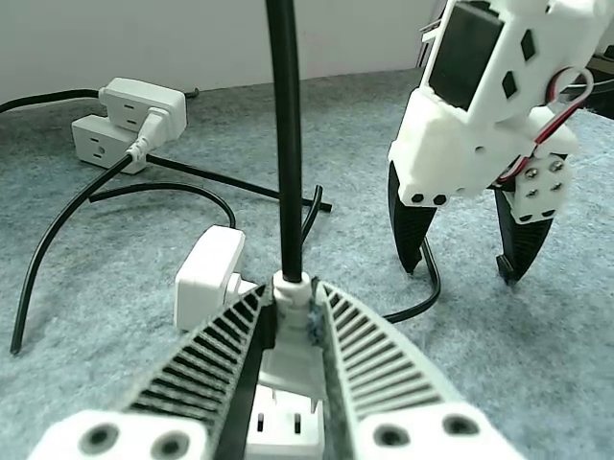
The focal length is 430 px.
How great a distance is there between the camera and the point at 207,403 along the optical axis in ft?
0.269

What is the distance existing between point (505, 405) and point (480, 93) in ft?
0.406

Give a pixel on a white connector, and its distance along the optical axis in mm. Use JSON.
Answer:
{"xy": [289, 375], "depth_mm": 126}

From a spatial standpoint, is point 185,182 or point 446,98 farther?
point 185,182

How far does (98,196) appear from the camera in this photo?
0.254m

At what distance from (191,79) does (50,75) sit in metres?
0.131

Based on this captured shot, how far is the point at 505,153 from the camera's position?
0.174 m

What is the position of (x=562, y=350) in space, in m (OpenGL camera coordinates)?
(0.120, -0.057, -0.205)

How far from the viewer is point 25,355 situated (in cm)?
17.3

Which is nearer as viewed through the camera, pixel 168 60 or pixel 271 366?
pixel 271 366

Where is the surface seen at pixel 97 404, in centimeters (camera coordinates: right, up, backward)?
(-7.6, -6.3, -15.7)

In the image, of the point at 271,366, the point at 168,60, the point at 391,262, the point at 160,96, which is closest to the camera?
the point at 271,366

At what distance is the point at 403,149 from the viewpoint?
0.658 feet

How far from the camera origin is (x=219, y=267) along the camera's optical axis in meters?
0.182

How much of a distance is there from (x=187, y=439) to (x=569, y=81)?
0.562 feet

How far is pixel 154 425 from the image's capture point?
0.071 metres

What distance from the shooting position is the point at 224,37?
45.8 cm

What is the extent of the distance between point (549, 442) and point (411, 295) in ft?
0.278
